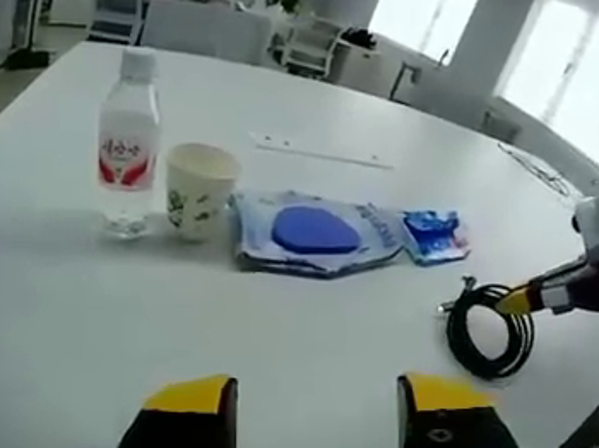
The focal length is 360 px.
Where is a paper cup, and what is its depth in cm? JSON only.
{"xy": [202, 173], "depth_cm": 30.3}
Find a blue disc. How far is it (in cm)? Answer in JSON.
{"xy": [310, 231], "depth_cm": 41.0}
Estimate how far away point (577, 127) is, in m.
2.085
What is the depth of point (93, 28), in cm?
208.2
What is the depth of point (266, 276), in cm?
34.7
